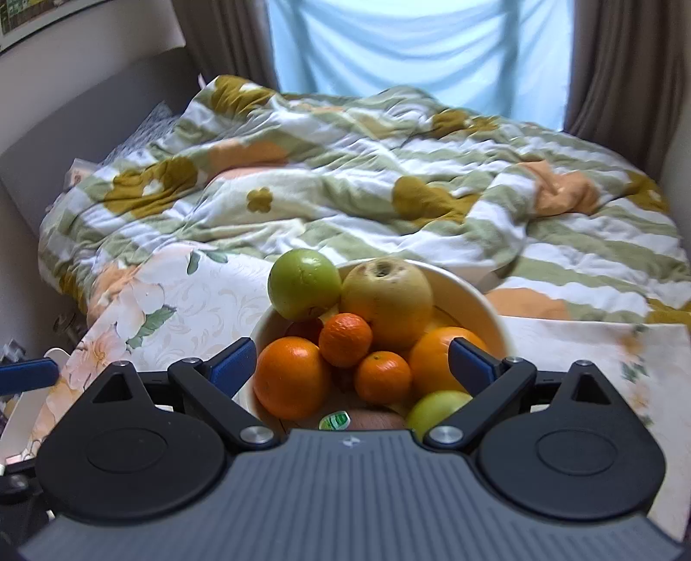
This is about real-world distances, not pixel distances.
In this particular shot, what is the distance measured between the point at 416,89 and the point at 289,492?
125.8cm

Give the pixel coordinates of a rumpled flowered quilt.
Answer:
(388, 202)

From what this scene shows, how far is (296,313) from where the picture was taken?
0.730ft

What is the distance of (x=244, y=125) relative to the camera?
849 mm

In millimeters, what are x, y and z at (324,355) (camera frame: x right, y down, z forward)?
(-16, 58, 201)

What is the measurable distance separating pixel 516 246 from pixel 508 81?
3.017ft

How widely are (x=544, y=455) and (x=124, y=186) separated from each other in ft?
3.453

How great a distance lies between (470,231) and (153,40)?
1.593 metres

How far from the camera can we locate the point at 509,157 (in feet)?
2.368

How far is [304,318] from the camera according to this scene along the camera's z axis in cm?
22.5

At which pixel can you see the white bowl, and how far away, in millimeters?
(466, 297), 241 millimeters

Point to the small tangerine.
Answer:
(345, 339)

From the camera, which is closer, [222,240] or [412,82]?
[222,240]

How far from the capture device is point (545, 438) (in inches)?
1.92

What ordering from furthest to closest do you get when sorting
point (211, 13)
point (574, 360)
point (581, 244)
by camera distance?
1. point (211, 13)
2. point (581, 244)
3. point (574, 360)

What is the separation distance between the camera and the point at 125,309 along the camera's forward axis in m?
0.308

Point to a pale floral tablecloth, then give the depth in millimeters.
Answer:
(182, 302), 308 millimeters

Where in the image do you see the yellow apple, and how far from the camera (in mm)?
(386, 297), 213 mm

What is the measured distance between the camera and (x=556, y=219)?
1.959 ft

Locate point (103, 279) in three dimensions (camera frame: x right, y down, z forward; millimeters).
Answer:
(-604, 36, 623)

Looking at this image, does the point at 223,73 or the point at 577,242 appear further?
the point at 223,73

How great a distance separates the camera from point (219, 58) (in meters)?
1.160
